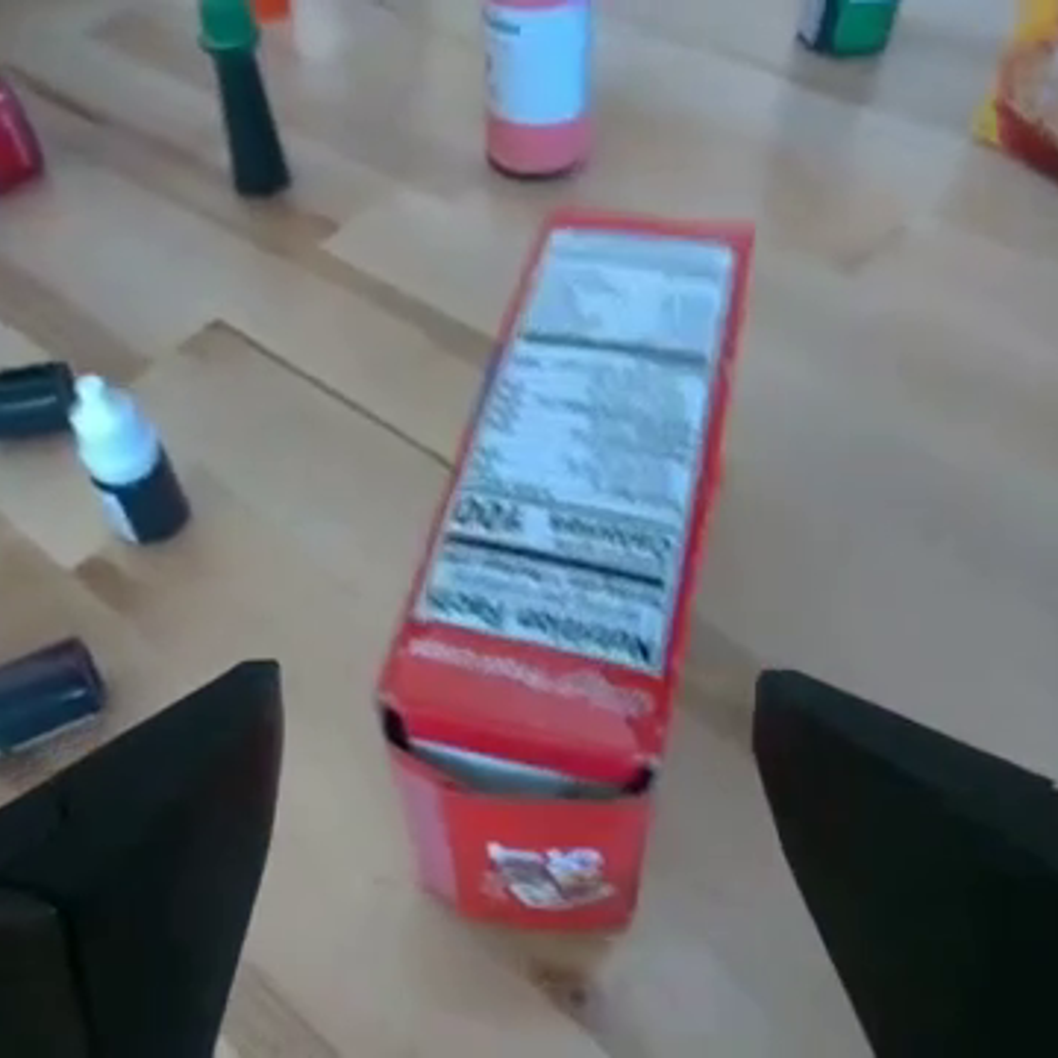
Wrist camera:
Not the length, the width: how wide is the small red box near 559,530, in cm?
My estimate is 4.0 centimeters.
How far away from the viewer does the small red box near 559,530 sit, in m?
I'd estimate 0.147 meters.
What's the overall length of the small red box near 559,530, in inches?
Looks like 5.5 inches.
